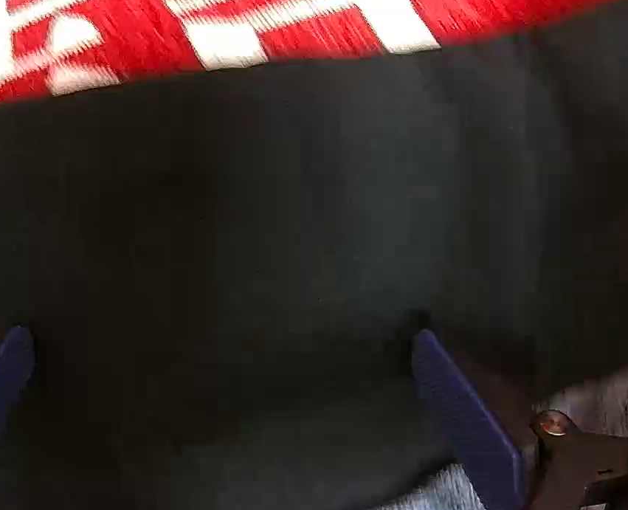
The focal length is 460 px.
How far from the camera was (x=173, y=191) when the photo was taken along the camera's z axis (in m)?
0.105

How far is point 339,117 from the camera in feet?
0.371

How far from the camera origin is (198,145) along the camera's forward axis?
0.107m

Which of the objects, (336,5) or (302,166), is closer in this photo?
(302,166)

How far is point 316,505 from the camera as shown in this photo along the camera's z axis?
0.351 ft

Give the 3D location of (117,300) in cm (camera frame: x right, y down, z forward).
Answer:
(-4.6, 1.2, 10.1)

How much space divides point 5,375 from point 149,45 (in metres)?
0.109

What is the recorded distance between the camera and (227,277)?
10.6 centimetres

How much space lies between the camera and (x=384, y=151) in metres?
0.114

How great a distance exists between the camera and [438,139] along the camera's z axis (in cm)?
11.7

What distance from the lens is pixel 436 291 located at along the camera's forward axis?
0.376 ft

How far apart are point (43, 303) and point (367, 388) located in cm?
8.3

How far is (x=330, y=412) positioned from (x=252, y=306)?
33 mm

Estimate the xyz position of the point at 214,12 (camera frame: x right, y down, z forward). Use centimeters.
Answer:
(-3.1, -8.1, 13.5)

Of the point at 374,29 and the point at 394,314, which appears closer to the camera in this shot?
the point at 394,314

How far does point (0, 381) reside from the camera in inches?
3.16

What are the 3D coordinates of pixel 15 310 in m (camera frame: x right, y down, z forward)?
(-0.074, 0.017, 0.098)

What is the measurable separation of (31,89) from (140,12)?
47 mm

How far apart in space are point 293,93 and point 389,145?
28 millimetres

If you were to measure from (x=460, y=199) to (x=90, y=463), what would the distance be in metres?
0.118
